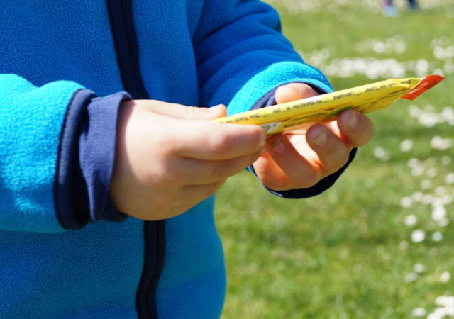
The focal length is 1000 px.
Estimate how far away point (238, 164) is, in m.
0.427
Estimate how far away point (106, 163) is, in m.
0.414
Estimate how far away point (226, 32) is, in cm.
59.5
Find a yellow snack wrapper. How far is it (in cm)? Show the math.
Position in the image: (332, 104)
Edge pixels: (215, 121), (443, 79)
Span in pixels = sqrt((443 - 215)^2 + (121 - 79)^2) = 232 px
Physical span: about 10.5 cm
Depth = focal length * physical span / span in pixels = 1000 * 10.5 / 232 = 45.3 cm
